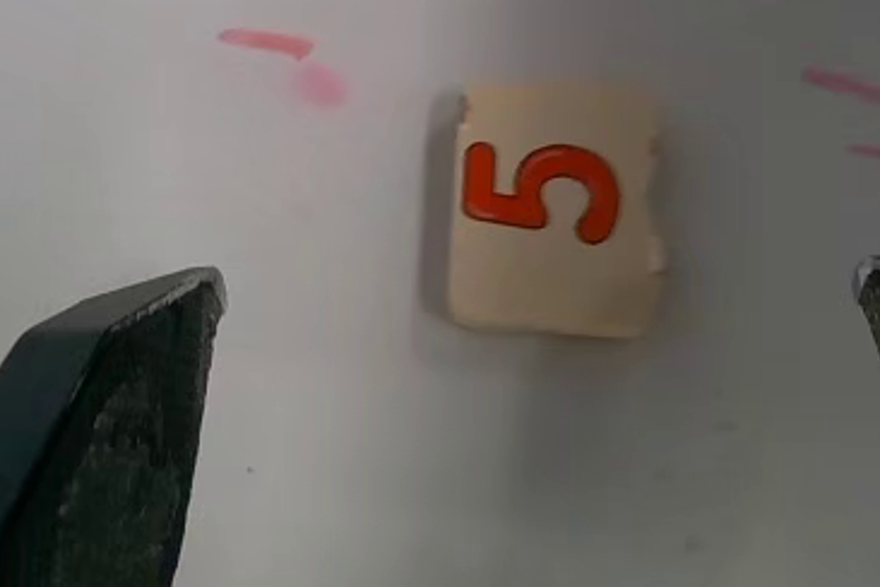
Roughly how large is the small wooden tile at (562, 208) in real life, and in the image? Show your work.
Actual span: about 2.6 cm
Edges: (455, 201), (650, 214)
Span in the image = sqrt((650 - 455)^2 + (214 - 201)^2) = 195 px
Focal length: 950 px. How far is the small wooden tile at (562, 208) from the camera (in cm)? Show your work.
Distance = focal length * actual span / span in the image = 950 * 2.6 / 195 = 12.7 cm
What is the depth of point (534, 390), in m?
0.12
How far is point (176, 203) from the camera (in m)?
0.13
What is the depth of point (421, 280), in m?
0.13
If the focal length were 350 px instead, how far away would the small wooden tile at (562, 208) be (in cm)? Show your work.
Distance = focal length * actual span / span in the image = 350 * 2.6 / 195 = 4.7 cm
